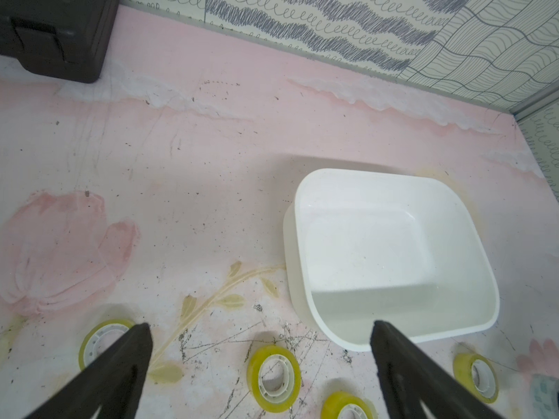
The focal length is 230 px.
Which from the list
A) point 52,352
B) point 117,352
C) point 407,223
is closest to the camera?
point 117,352

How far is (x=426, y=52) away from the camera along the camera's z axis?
1.593 feet

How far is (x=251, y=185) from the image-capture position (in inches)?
11.61

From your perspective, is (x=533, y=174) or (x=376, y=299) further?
(x=533, y=174)

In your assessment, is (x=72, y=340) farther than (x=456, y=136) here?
No

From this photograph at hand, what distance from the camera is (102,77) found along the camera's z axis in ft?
0.884

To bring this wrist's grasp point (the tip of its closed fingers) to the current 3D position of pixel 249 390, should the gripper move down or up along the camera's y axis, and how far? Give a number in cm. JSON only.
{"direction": "down", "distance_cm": 11.0}

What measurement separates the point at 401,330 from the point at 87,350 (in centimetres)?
29.5

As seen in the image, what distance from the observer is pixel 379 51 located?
471mm

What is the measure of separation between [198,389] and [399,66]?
0.612m

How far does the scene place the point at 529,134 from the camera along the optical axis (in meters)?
0.661

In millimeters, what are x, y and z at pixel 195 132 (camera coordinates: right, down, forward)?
(-108, -92, 291)

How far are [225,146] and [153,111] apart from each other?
0.096 meters

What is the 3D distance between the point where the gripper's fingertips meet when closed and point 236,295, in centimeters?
15.8

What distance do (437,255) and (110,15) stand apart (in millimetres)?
523

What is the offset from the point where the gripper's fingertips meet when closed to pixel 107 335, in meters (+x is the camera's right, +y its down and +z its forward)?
(-0.141, 0.053, 0.097)

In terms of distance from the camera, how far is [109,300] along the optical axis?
0.203 m

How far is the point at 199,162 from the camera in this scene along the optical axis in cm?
27.9

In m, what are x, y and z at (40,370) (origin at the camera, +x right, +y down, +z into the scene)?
(-0.188, 0.118, 0.172)

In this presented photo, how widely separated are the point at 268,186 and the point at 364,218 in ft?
0.462

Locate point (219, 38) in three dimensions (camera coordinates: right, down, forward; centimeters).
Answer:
(-9.7, -25.4, 36.1)

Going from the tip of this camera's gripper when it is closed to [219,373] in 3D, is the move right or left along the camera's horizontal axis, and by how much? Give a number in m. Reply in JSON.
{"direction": "left", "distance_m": 0.049}

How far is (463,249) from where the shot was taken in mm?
319

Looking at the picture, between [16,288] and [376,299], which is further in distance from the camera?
[376,299]

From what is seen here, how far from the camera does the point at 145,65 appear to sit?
0.297 m

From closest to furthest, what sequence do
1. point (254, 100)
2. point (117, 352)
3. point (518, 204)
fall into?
point (117, 352), point (254, 100), point (518, 204)

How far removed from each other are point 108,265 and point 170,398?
0.404 ft
